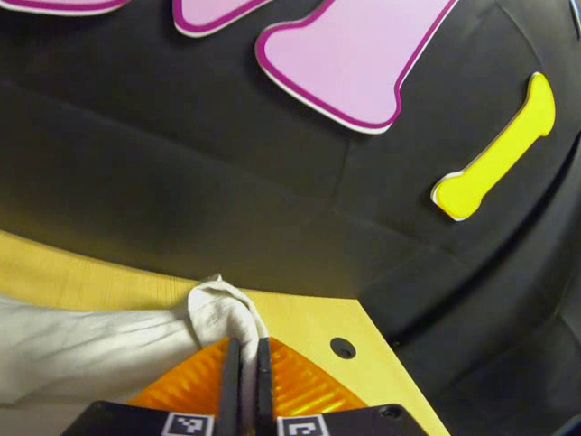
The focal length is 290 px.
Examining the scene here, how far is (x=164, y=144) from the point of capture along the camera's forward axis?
0.602ft

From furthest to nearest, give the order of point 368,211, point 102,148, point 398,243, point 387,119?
point 398,243 > point 368,211 > point 387,119 > point 102,148

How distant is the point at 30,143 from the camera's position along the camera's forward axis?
138 millimetres

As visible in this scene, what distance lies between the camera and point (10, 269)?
207 millimetres

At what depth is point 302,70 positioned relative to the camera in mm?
167

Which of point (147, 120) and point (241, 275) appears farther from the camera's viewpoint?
point (241, 275)

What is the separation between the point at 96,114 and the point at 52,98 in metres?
0.036

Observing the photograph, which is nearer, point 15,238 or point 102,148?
point 102,148

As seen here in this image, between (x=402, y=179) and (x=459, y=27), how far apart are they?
0.609ft

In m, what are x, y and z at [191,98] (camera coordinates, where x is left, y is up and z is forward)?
(0.061, 0.087, 0.162)

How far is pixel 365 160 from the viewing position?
9.79 inches

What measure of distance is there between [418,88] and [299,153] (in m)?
0.123

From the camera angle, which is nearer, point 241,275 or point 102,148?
point 102,148

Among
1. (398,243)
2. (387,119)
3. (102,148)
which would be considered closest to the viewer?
(102,148)

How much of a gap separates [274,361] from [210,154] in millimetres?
163

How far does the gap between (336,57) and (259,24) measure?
0.189 ft

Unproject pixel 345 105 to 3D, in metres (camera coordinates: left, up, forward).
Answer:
(-0.043, 0.095, 0.199)

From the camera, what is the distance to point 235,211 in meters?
0.259

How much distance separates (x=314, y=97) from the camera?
18.6cm

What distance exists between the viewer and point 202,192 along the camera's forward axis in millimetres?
230

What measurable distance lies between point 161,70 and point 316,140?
128 millimetres

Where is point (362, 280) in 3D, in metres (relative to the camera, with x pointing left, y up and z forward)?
(-0.123, -0.119, 0.468)

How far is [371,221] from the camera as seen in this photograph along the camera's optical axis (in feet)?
1.073
